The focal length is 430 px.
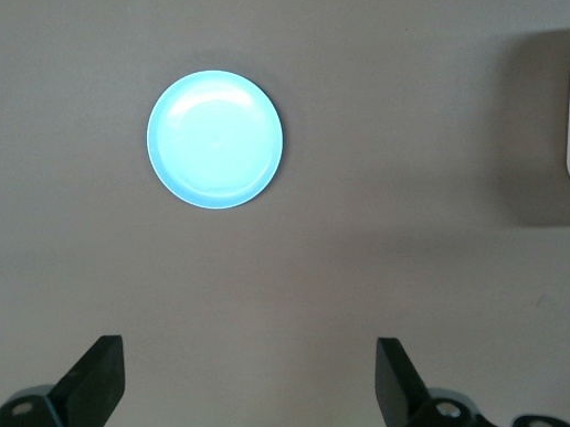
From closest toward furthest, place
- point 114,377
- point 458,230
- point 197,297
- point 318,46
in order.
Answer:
1. point 114,377
2. point 318,46
3. point 458,230
4. point 197,297

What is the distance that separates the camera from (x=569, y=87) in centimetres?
55.4

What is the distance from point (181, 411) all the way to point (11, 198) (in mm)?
418

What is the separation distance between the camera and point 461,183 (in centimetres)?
58.6

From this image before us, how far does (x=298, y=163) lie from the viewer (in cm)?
59.1

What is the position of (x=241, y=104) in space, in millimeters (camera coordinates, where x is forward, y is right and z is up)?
(573, -59, 148)

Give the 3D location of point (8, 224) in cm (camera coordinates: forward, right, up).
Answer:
(63.1, -41.6, -1.7)

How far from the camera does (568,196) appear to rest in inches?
22.95

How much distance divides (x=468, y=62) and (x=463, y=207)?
19.4 cm

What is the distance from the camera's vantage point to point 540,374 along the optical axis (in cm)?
63.8

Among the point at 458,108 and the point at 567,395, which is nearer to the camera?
the point at 458,108

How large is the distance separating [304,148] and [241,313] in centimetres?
26.2

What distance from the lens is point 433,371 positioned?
0.646m

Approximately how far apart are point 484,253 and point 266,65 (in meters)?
0.398

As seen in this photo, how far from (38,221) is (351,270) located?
46.9cm

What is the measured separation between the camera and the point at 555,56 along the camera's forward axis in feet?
1.795

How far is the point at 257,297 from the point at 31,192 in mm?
368

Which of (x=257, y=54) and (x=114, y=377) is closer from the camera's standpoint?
(x=114, y=377)

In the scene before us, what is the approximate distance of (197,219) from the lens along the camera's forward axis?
0.615 metres

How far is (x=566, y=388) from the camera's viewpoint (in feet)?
2.102

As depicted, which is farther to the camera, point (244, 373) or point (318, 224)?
point (244, 373)

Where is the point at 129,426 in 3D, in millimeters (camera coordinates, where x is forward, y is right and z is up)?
(693, -251, -344)

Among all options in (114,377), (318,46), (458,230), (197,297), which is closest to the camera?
(114,377)
